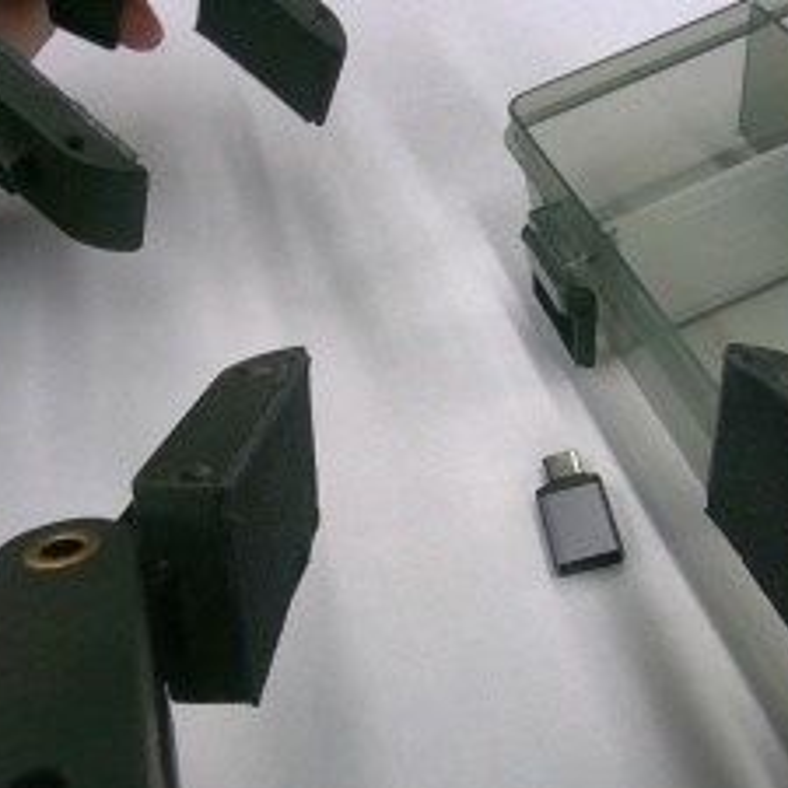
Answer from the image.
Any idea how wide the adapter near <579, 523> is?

14 millimeters

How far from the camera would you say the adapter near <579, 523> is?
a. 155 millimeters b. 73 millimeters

a

